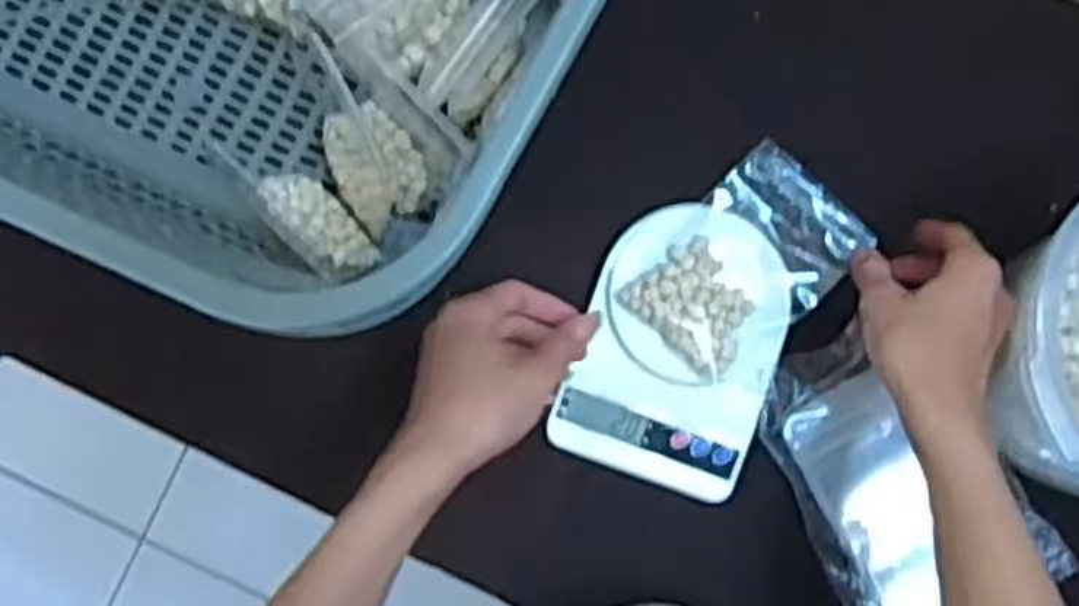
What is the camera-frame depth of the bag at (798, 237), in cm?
69.2
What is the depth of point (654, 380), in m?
0.678
